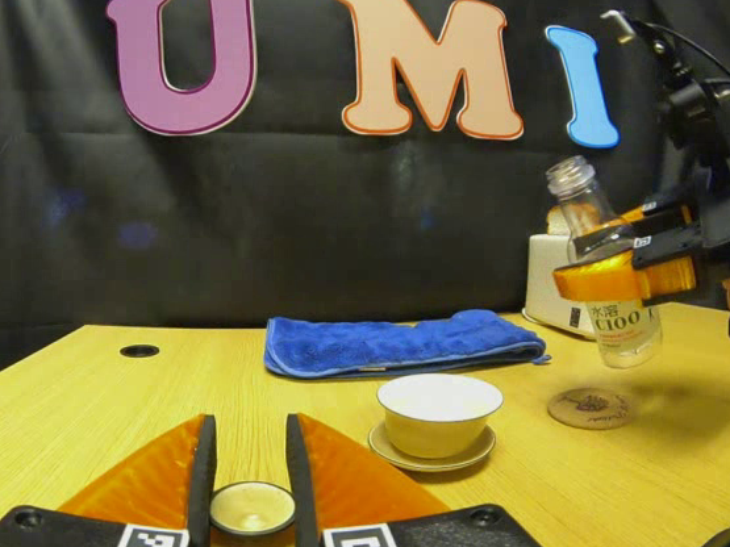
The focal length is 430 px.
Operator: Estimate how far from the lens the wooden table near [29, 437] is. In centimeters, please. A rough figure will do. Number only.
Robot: 22
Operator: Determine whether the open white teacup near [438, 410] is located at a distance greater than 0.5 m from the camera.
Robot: no
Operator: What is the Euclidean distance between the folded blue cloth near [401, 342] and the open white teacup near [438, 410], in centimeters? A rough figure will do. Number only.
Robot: 20
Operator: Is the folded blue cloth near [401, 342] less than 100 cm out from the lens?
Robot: yes
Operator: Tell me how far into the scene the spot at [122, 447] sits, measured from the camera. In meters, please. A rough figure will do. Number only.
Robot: 0.25
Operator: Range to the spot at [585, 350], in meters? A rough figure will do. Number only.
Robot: 0.50
